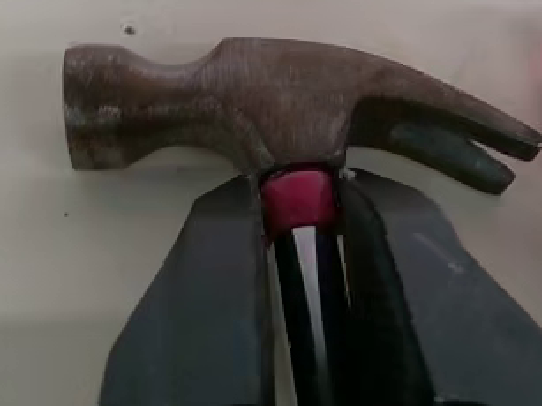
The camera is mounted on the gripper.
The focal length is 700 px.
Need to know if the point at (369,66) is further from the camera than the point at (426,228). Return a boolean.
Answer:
true
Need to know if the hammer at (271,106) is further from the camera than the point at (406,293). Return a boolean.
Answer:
true
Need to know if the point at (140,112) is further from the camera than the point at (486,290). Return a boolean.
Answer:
true
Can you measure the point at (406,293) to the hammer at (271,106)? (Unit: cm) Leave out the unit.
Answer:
3.9
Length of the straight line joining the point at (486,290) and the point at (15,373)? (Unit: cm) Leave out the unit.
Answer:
6.0
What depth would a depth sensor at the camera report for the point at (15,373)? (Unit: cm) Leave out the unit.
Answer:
9.2
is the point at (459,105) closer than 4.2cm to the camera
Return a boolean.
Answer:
false
